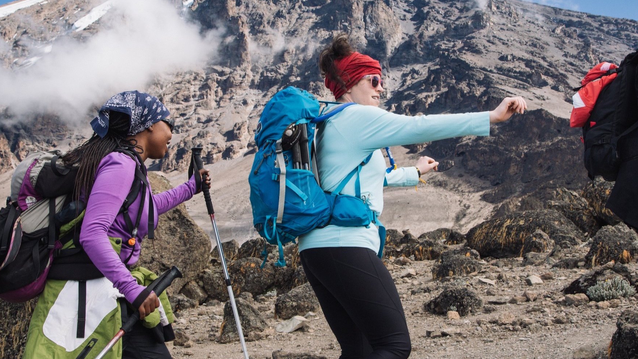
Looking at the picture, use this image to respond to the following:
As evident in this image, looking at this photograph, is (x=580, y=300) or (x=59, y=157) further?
(x=580, y=300)

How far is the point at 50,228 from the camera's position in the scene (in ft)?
8.81

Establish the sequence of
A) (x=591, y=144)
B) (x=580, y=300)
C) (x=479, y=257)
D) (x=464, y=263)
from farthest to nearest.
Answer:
(x=479, y=257)
(x=464, y=263)
(x=580, y=300)
(x=591, y=144)

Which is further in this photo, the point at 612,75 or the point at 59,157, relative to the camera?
the point at 612,75

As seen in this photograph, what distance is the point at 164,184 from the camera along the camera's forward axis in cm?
1005

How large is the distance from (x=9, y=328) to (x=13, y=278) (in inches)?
160

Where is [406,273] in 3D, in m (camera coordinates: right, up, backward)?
(1.31, -1.41, -9.40)

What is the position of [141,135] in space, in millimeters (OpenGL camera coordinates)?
(-844, 211, -2992)

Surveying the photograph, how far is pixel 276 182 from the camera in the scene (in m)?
2.68

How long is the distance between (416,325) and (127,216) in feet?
13.9

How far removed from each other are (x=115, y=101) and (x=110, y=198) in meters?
0.53

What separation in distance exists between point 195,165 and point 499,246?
7.81m

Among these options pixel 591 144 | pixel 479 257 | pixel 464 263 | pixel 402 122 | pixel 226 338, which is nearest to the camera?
pixel 402 122

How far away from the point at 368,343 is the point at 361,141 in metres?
0.87

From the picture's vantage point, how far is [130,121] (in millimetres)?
2926

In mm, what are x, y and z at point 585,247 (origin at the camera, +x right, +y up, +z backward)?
(4048, -1036, -9438)

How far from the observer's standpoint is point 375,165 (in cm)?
278

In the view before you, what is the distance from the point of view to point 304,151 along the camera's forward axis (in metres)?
2.65

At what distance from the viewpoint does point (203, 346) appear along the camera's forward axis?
23.4 feet

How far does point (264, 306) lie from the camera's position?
28.5 feet

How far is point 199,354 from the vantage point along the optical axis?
6.74m

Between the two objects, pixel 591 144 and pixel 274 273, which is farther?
pixel 274 273

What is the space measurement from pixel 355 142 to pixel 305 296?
5.52 m
